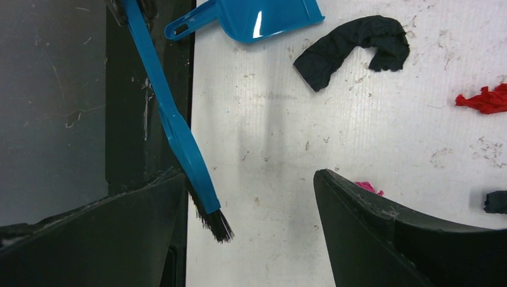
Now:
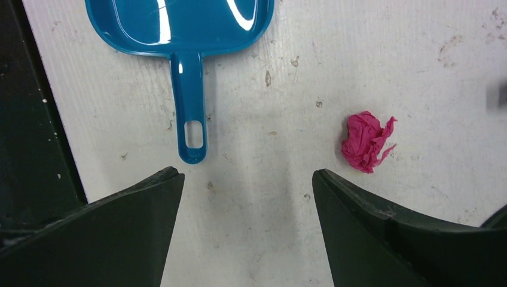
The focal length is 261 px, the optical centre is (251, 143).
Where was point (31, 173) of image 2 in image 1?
[167, 163]
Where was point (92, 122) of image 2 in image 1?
[205, 145]
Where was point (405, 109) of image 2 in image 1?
[399, 188]
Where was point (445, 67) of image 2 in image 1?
[436, 167]
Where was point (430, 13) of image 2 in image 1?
[428, 129]
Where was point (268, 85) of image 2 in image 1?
[306, 149]
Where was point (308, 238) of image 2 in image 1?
[311, 256]
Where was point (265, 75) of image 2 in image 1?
[306, 143]
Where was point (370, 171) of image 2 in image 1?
hidden
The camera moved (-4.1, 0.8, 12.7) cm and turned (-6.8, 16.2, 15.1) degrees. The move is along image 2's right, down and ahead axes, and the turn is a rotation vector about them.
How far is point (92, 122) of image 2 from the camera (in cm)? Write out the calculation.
Same point in image 1: (205, 145)
Lens distortion: small
Corrected for the turn = (205, 145) rotated by (6.8, -16.2, -15.1) degrees = (121, 136)
Disparity in x = 121 − 92 = 29 px
Pixels from centre = 121 − 251 = -130 px
Depth = (focal length × move right − pixels from centre × move ahead) ÷ disparity = (261 × (-4.1) − (-130) × 12.7) ÷ 29 = (-1070.1 − (-1651)) ÷ 29 = 580.9 ÷ 29 = 20.0 cm
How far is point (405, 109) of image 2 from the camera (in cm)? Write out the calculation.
Same point in image 1: (399, 188)
Lens distortion: small
Corrected for the turn = (399, 188) rotated by (6.8, -16.2, -15.1) degrees = (315, 127)
Disparity in x = 315 − 405 = -90 px
Pixels from centre = 315 − 251 = 64 px
Depth = (focal length × move right − pixels from centre × move ahead) ÷ disparity = (261 × (-4.1) − 64 × 12.7) ÷ (-90) = (-1070.1 − 812.8) ÷ (-90) = -1882.9 ÷ (-90) = 20.9 cm
